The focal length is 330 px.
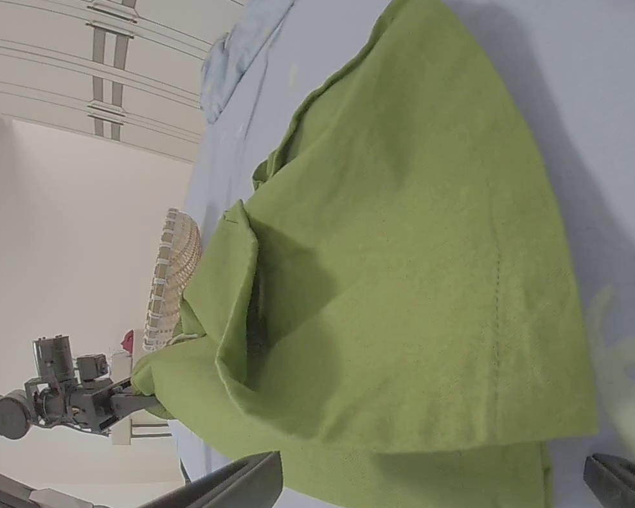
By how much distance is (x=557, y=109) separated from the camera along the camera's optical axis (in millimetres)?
92

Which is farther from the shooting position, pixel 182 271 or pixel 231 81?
pixel 231 81

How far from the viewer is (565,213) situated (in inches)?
3.25

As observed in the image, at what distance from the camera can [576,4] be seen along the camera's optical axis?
9.1cm

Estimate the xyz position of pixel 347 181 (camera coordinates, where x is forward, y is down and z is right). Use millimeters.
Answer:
(168, -36, 14)

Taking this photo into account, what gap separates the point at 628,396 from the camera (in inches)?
2.11

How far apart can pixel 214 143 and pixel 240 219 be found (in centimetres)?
73.6

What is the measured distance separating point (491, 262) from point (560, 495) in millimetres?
75

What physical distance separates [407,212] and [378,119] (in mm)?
52

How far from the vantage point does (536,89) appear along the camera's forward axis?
4.00 inches

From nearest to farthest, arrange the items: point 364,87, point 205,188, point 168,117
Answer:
1. point 364,87
2. point 205,188
3. point 168,117

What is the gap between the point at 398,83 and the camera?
0.147 meters

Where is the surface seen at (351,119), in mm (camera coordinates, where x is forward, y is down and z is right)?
(164, -67, 14)

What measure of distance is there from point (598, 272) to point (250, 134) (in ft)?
1.668

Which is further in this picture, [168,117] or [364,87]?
[168,117]

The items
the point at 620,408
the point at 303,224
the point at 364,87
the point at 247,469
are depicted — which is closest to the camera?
the point at 620,408

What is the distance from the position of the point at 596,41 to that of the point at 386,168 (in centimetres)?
10.1

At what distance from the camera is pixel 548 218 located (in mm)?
82

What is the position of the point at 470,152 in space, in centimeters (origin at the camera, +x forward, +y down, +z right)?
(11.3, -3.9, 5.4)

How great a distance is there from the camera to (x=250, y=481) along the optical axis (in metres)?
0.079

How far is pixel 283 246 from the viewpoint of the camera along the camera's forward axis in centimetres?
21.1

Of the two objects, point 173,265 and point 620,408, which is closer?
point 620,408

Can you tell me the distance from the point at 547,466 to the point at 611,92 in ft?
0.396
